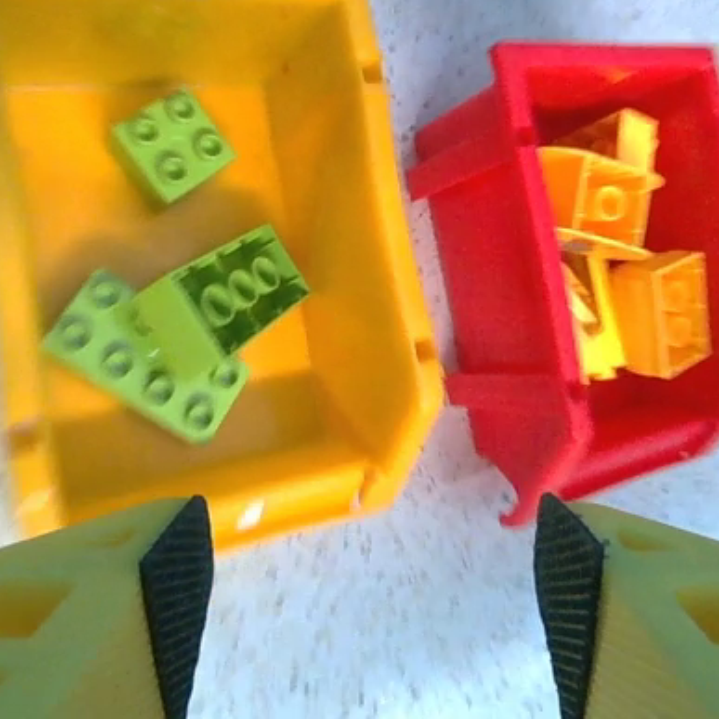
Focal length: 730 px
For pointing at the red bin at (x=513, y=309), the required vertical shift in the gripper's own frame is down.
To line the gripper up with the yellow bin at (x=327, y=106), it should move 1.7 centimetres left and 1.2 centimetres up.
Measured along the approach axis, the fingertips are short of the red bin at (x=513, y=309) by 16.8 centimetres.
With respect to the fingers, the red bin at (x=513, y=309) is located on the right.
